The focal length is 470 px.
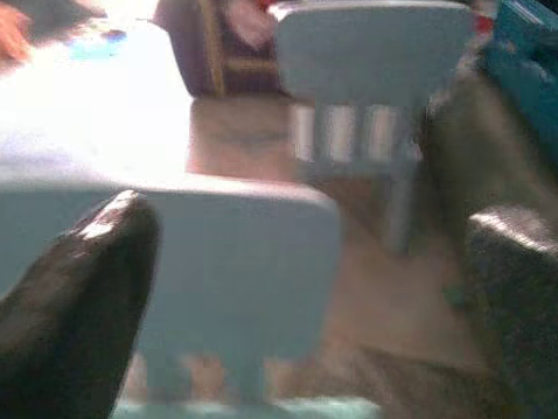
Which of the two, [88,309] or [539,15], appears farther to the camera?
[539,15]

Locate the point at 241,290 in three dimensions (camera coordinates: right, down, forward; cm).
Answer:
(-3.7, 7.9, 46.4)

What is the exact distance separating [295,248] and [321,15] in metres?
0.586

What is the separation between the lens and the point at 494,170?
858mm

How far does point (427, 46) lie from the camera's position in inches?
35.36

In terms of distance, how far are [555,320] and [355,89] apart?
94.5 cm

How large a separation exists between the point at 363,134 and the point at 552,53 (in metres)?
0.397

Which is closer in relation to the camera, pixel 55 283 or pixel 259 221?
pixel 55 283

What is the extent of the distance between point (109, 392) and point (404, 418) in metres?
0.958

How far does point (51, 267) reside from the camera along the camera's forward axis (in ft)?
0.224

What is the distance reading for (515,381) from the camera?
85mm

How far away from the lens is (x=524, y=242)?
3.12 inches

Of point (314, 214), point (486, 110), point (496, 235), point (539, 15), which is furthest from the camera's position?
point (486, 110)

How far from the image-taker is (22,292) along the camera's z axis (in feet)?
0.211

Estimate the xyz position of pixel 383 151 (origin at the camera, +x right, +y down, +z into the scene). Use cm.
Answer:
(24.5, -13.5, 109.9)

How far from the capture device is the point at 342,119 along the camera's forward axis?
1062 millimetres

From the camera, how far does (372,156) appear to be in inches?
43.38

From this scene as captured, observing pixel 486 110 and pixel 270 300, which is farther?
pixel 486 110

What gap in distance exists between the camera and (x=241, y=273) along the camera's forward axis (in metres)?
0.455

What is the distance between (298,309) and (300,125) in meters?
0.823

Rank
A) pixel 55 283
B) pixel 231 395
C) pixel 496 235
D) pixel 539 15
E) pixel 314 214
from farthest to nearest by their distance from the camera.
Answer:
pixel 539 15 > pixel 231 395 > pixel 314 214 > pixel 496 235 > pixel 55 283

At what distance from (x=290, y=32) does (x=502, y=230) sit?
870mm

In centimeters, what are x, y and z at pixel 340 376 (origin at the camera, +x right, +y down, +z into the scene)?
(12.9, 34.8, 99.0)
